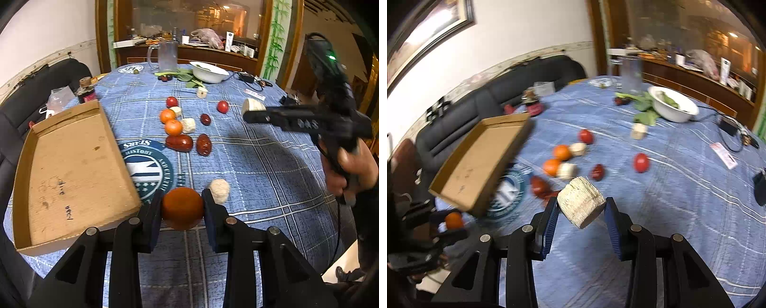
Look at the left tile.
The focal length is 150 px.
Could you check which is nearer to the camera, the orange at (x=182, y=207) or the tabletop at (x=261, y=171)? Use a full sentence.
Between the orange at (x=182, y=207) and the tabletop at (x=261, y=171), the one closer to the camera is the orange.

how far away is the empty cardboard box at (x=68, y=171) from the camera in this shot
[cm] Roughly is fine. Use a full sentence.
From the lens, the empty cardboard box at (x=68, y=171) is about 19 cm away.

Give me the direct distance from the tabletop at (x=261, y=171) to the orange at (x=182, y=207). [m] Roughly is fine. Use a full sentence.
The distance from the tabletop at (x=261, y=171) to the orange at (x=182, y=207) is 0.19 m.

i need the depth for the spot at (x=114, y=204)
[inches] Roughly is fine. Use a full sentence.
Relative to the camera, the spot at (x=114, y=204) sits at a depth of 7 in.

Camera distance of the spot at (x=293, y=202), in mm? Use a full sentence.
The camera is separated from the spot at (x=293, y=202) by 184 mm.

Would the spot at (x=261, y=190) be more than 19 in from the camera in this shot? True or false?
False.

